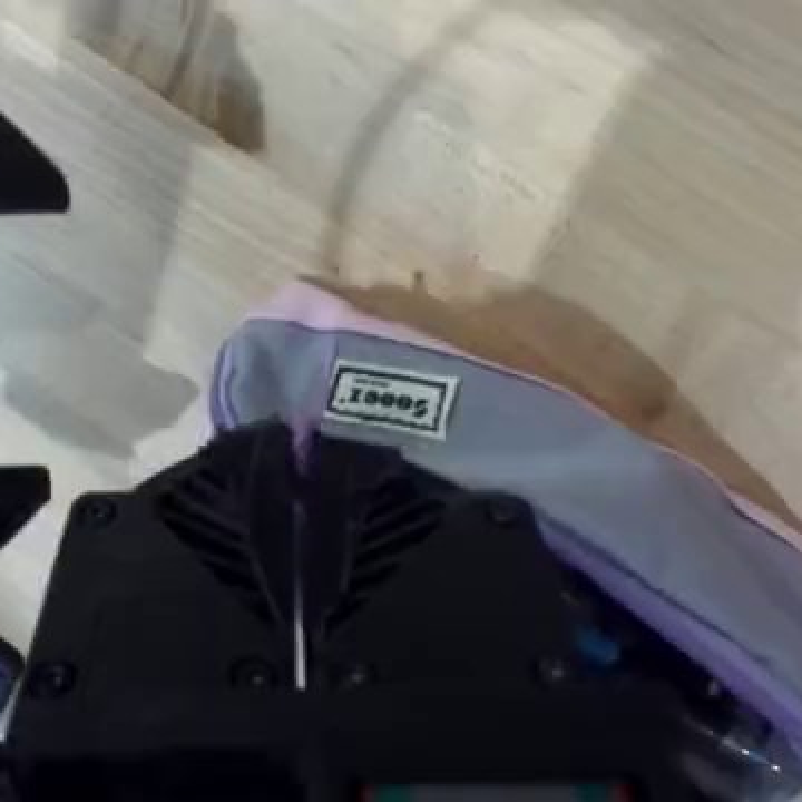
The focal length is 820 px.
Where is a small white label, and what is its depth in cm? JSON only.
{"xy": [397, 399], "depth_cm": 24.3}
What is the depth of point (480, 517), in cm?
14.3
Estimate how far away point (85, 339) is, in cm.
33.8
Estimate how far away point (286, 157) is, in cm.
28.2
